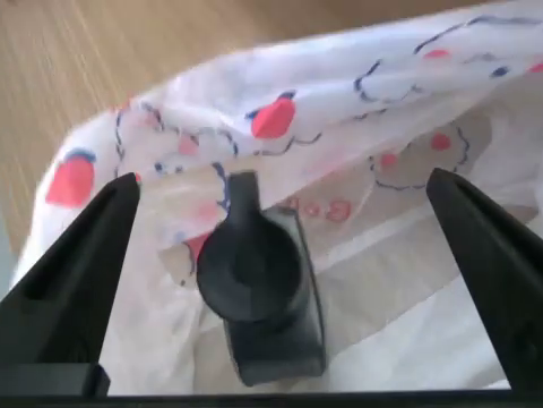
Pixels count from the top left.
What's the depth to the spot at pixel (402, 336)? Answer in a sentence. The depth is 205 millimetres.
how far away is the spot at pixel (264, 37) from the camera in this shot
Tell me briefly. Looks like 314 millimetres.
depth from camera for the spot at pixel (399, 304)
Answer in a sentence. The camera is 215 millimetres from the spot at pixel (399, 304).
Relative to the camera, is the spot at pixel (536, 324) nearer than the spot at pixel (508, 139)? yes
